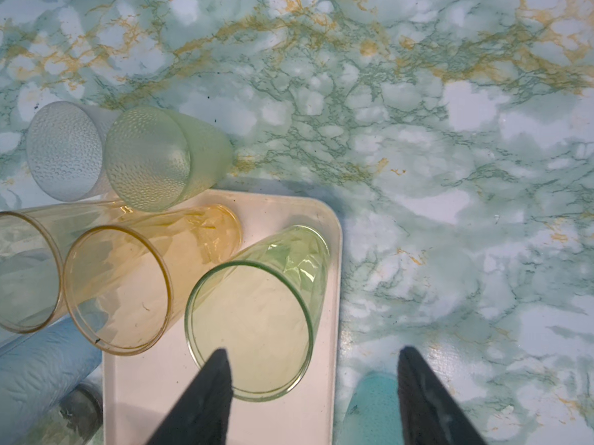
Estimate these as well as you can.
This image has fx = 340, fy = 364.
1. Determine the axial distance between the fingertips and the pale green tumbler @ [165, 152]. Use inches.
about 6.8in
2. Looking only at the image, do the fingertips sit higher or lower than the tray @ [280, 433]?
higher
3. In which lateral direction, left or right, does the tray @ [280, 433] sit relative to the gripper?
left
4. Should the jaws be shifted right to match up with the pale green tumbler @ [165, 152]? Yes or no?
no
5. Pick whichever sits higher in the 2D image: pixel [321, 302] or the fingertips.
pixel [321, 302]
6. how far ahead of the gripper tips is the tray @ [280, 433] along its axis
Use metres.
about 0.146m
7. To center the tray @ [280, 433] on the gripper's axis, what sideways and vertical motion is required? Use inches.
left: 1.1in / down: 11.9in
